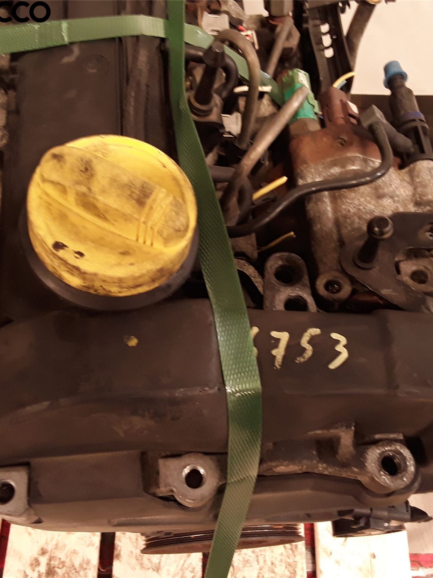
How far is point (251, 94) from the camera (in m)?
0.370
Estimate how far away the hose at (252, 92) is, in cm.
38.5
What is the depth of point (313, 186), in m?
0.319
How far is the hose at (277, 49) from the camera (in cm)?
42.5
